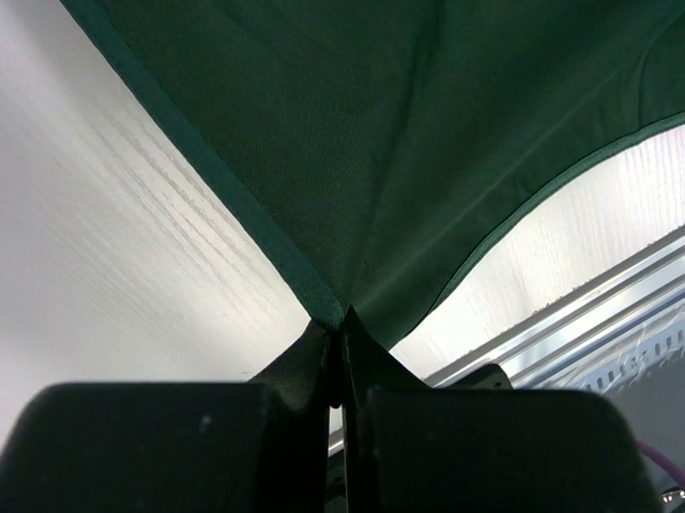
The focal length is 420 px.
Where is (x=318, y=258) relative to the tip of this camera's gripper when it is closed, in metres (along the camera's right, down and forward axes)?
(-0.009, -0.019, 0.065)

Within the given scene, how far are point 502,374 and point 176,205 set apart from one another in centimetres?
25.6

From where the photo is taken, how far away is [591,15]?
20.2cm

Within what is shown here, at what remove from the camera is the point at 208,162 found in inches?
7.57

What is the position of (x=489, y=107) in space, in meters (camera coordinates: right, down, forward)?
(0.074, -0.076, 0.211)

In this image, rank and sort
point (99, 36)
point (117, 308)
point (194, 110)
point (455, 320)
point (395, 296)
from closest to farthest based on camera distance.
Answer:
point (99, 36) → point (194, 110) → point (117, 308) → point (395, 296) → point (455, 320)

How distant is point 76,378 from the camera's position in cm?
23.1

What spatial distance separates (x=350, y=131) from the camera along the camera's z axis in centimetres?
19.8

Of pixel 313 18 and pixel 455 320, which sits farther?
pixel 455 320

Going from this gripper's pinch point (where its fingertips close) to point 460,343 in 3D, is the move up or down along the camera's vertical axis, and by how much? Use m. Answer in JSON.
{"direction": "down", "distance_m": 0.041}

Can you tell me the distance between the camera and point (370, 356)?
0.310 ft

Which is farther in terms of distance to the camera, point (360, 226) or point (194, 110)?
point (360, 226)

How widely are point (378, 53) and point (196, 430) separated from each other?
0.188 metres

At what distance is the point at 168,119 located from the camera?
180mm

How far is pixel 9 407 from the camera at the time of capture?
229mm

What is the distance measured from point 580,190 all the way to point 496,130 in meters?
0.081

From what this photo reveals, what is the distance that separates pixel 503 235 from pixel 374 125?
0.367ft

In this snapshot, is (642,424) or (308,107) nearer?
(308,107)

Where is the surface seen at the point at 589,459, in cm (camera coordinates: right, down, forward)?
(1.8, 1.5, 3.0)

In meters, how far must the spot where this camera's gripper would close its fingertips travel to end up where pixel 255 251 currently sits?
0.085

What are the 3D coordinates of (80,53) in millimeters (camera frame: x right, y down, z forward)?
(-101, -79, 160)

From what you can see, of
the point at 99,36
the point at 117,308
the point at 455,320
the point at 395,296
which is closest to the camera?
the point at 99,36

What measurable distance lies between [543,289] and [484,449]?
289 millimetres

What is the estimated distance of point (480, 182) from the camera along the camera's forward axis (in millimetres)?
226

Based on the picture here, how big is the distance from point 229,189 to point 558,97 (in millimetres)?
175

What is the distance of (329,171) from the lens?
0.668ft

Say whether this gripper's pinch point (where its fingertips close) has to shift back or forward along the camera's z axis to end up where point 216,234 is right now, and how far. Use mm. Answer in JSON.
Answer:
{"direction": "forward", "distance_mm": 60}
